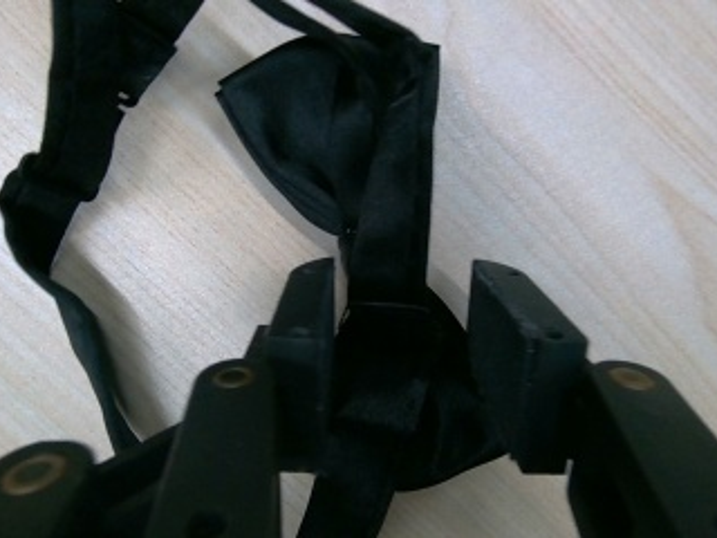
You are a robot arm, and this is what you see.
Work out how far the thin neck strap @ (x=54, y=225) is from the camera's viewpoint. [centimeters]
Around 11.5 cm.
